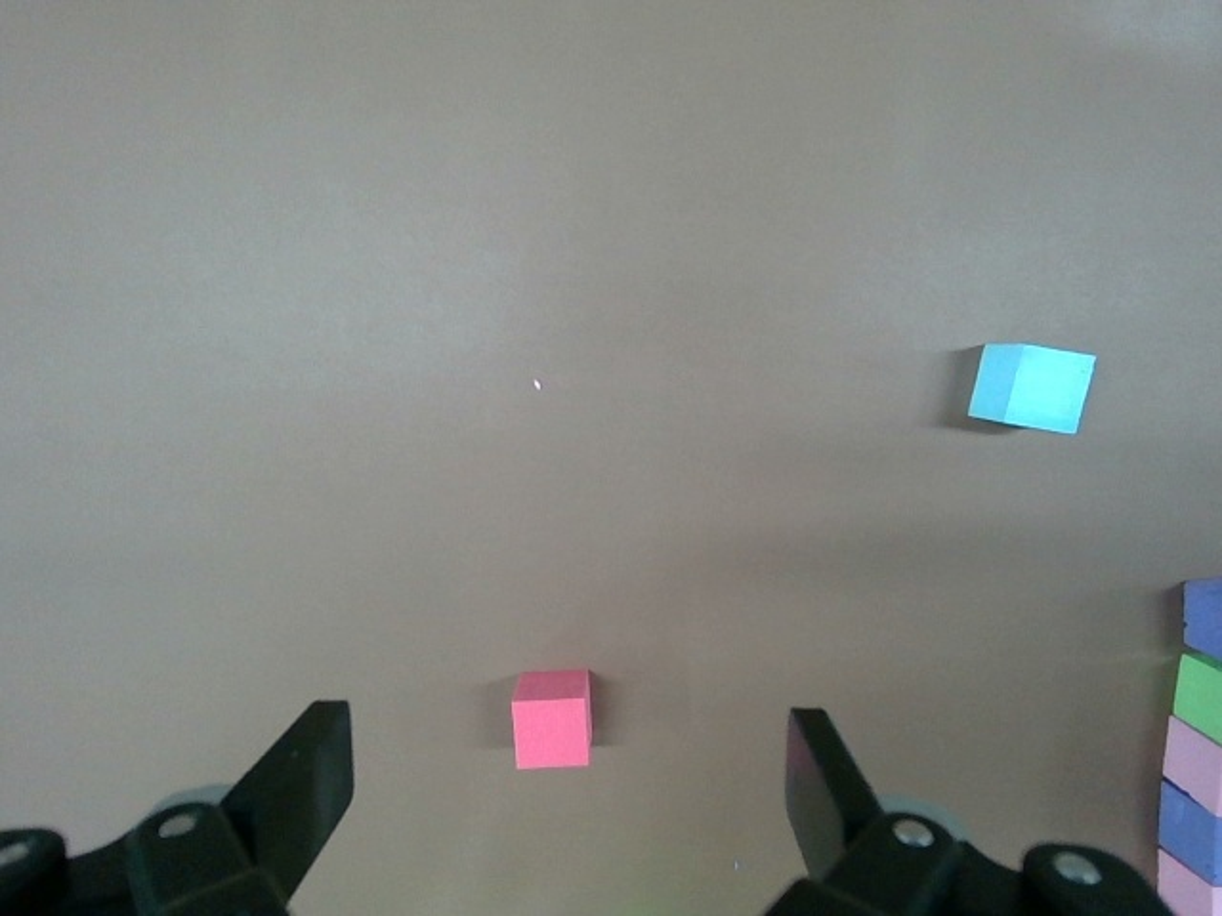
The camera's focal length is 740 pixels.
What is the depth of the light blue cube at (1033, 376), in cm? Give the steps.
Real size ~ 6.0 cm
Edges: (1025, 425), (1038, 346)
Apparent size = sqrt((1038 - 1025)**2 + (425 - 346)**2) = 80 px
Depth = focal length * real size / apparent size = 740 * 6.0 / 80 = 55.5 cm
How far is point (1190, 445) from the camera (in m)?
0.632
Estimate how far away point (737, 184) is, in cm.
59.7
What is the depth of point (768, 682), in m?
0.661
